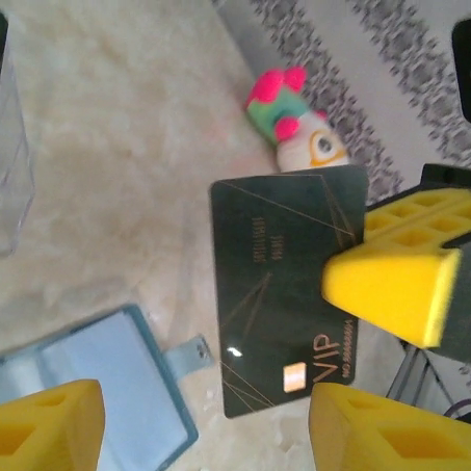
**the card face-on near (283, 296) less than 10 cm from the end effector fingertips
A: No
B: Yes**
B

